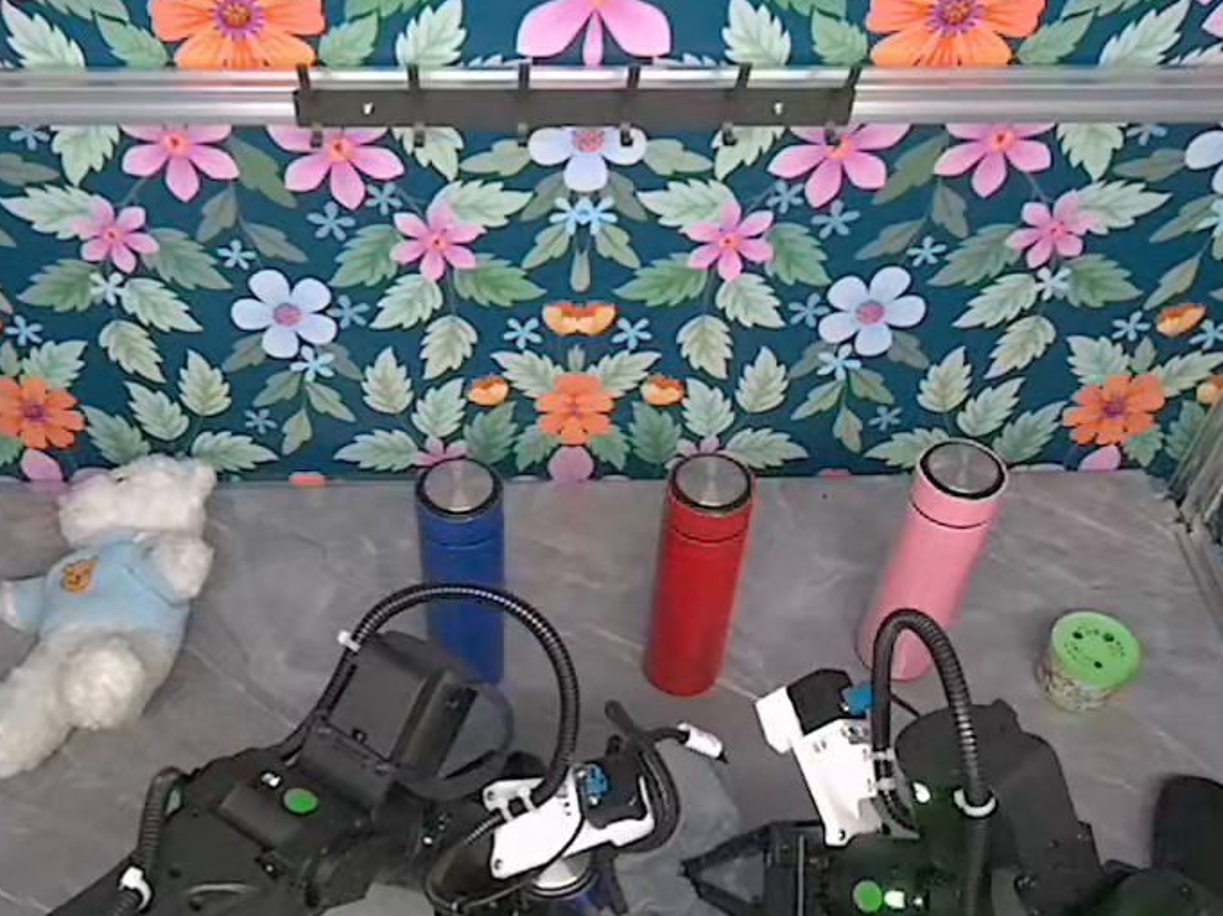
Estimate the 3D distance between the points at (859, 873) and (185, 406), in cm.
78.3
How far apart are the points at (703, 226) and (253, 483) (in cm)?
48.4
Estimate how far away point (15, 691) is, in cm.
101.3
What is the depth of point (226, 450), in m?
1.233
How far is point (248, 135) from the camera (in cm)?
99.0
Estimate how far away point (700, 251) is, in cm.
107.6
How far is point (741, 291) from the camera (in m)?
1.111
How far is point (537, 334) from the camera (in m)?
1.136
